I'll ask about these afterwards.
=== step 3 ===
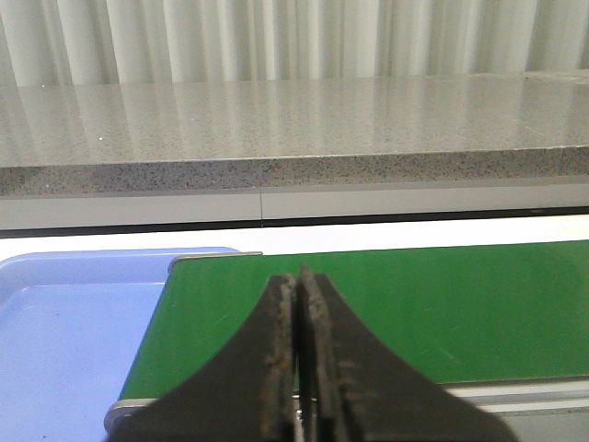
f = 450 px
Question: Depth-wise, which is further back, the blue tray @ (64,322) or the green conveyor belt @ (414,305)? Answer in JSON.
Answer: {"estimate": "blue tray"}

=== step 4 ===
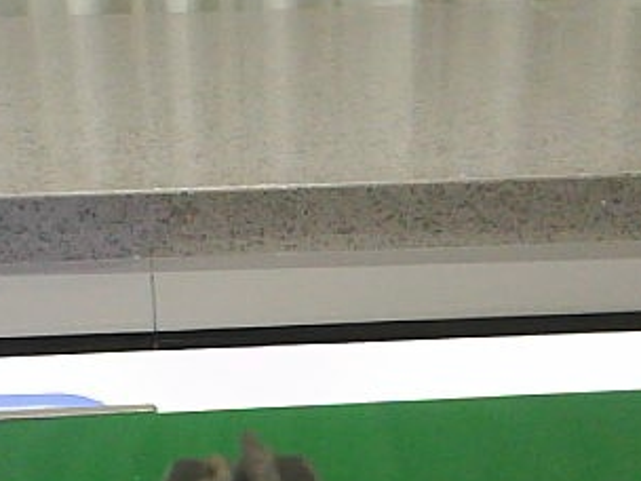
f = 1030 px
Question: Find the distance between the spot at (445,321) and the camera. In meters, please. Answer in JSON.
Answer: {"estimate_m": 0.597}

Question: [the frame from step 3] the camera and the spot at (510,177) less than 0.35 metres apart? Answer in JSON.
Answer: {"estimate": false}

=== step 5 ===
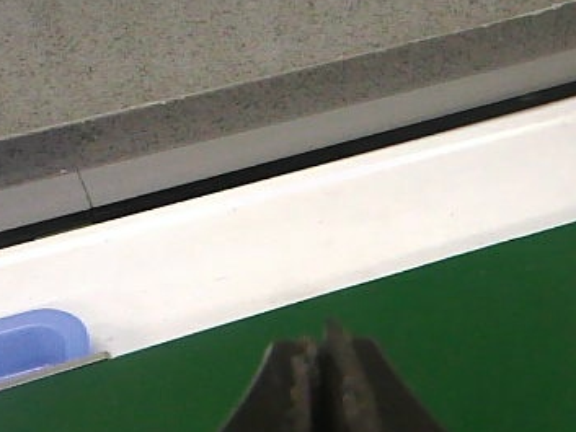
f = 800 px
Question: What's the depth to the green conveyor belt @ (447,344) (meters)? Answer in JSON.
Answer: {"estimate_m": 0.409}

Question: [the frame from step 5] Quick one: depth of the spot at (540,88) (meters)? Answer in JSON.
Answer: {"estimate_m": 0.649}

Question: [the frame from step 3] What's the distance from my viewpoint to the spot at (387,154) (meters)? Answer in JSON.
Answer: {"estimate_m": 0.547}

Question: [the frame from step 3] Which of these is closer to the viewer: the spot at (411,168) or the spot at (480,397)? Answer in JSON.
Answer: {"estimate": "spot at (480,397)"}

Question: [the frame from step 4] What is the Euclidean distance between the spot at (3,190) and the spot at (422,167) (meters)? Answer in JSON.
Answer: {"estimate_m": 0.227}

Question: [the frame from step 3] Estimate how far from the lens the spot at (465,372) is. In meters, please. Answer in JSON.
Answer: {"estimate_m": 0.258}

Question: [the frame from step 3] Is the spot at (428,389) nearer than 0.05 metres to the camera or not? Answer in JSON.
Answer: {"estimate": false}

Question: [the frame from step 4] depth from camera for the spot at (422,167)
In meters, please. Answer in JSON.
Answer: {"estimate_m": 0.575}

